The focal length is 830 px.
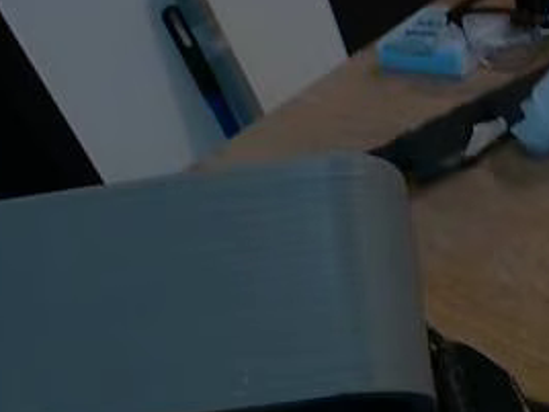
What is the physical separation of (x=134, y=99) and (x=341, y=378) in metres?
0.878

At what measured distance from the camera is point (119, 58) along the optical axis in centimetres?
91.5

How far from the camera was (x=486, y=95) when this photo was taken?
0.461m

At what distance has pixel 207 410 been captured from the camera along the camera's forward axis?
77 mm

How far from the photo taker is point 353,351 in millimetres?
78

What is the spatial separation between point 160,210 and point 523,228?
328 mm

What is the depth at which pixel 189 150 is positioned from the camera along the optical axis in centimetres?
97.9

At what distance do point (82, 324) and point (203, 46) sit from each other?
2.883 feet

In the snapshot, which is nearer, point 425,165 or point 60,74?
point 425,165

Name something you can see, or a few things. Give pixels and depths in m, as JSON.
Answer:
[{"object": "bracket", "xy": [99, 320], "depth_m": 0.084}]

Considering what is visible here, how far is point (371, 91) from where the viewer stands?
602 millimetres

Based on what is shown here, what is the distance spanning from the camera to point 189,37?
94.2cm

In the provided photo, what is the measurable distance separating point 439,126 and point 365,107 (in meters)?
0.130

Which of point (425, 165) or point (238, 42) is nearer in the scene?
point (425, 165)

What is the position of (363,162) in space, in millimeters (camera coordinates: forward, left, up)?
(95, -10, 5)

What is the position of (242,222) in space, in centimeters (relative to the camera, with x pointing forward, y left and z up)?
(8.8, 0.3, -0.2)

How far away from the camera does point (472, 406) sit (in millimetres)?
77

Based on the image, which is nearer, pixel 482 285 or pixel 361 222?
pixel 361 222
